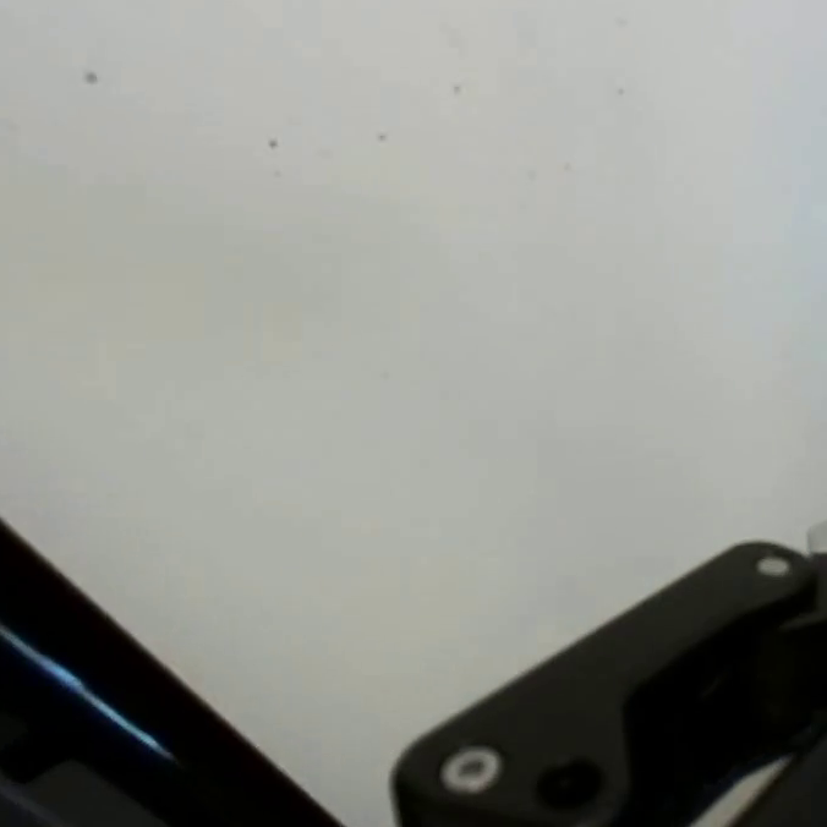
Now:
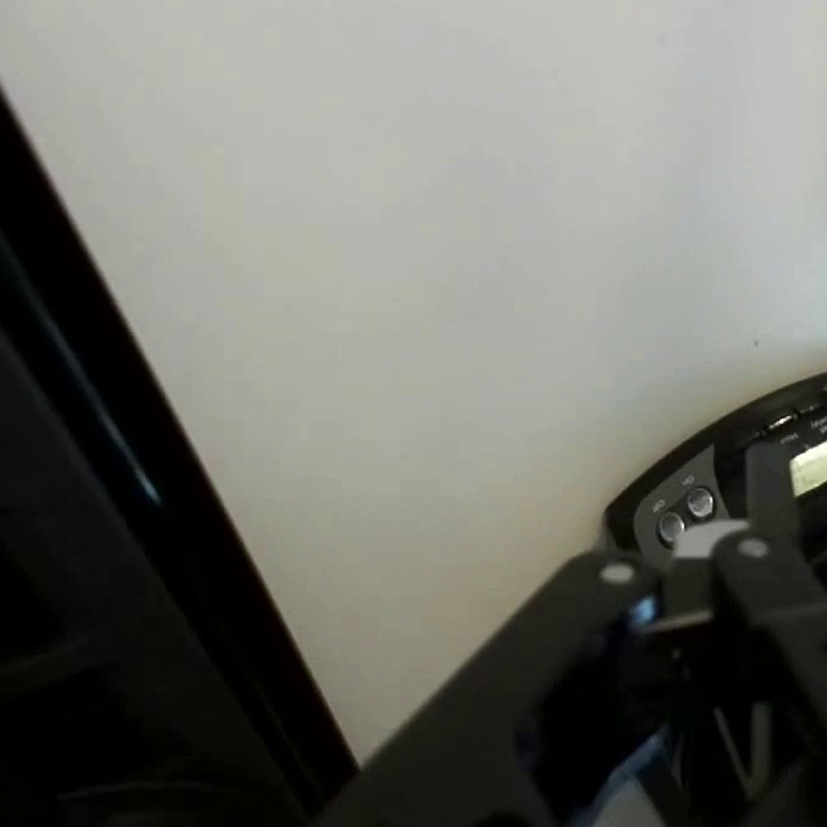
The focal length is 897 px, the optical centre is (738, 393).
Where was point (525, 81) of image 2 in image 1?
[633, 456]
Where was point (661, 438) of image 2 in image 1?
hidden
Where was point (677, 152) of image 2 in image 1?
[797, 455]
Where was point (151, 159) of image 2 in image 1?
[279, 663]
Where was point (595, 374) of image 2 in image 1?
hidden
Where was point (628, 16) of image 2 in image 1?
[730, 360]
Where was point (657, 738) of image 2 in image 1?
on the gripper
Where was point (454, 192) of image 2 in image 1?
[578, 575]
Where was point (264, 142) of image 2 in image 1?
[385, 607]
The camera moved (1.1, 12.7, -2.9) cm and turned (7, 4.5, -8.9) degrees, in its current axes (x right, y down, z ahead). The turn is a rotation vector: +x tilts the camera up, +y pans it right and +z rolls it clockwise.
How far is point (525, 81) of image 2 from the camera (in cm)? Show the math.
Match in image 1: (633, 456)
Lens distortion: small
Without the rotation = (633, 456) rotated by (-7, -4.5, 8.9) degrees = (541, 546)
Parallax in y = 546 - 81 = 465 px
Pixels from centre = 546 - 393 = 153 px
Depth = (focal length · move down - pixels from centre · move ahead) / parallax = (897 · 12.7 - 153 · (-2.9)) / 465 = (11391.9 - (-443.7)) / 465 = 11835.6 / 465 = 25.5 cm
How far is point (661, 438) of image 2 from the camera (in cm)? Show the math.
Match in image 1: hidden, so can't triangulate
Estimated depth ≈ 33.1 cm
